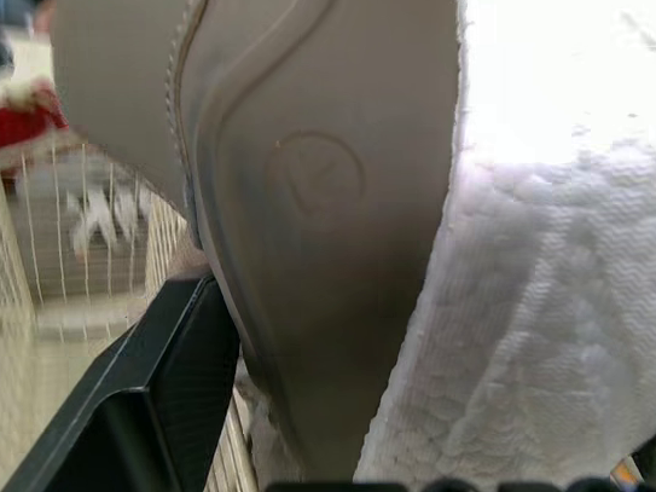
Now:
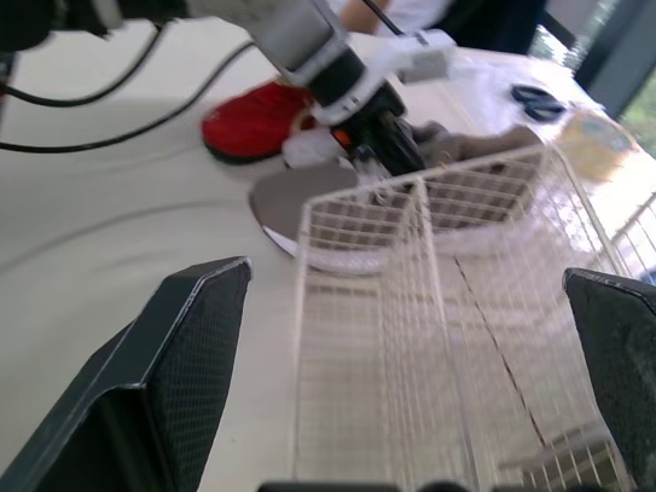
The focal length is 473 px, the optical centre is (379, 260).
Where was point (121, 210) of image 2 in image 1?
out of view
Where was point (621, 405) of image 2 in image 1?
on the gripper
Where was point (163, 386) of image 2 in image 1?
on the gripper
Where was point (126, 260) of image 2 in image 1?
out of view
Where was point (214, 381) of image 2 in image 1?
on the gripper
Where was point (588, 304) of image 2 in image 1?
on the gripper
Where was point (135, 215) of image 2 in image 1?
out of view
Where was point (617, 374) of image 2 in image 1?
on the gripper
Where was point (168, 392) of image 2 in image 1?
on the gripper
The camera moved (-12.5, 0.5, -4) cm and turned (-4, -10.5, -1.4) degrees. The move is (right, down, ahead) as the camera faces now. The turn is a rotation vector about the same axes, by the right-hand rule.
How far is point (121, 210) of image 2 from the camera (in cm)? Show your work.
Same point in image 1: out of view, so can't triangulate
Depth ≈ 36.6 cm
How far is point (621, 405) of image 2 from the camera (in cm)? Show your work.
Same point in image 1: it moves with the camera, so can't triangulate
Depth ≈ 7.9 cm
